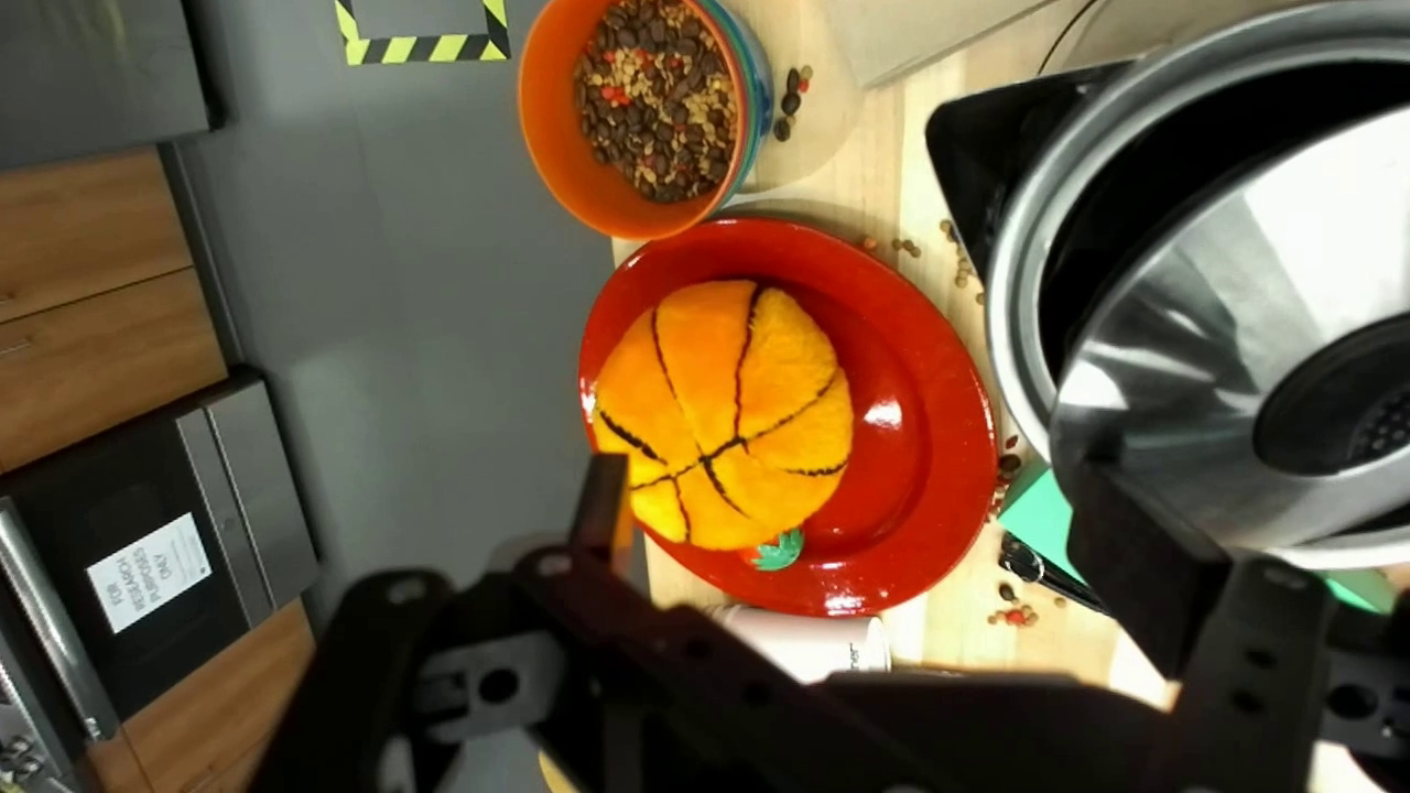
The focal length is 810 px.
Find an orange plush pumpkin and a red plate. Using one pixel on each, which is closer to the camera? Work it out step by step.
Orange plush pumpkin: pixel (722, 405), depth ≈ 38.9 cm
Red plate: pixel (888, 538), depth ≈ 47.9 cm
Compare the depths: 38.9 < 47.9
Answer: orange plush pumpkin
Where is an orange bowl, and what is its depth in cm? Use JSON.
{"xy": [589, 188], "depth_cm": 42.6}
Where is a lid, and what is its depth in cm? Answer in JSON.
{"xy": [1236, 389], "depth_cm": 16.6}
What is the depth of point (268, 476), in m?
2.494
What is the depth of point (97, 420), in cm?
207.9
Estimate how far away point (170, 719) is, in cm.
237.8
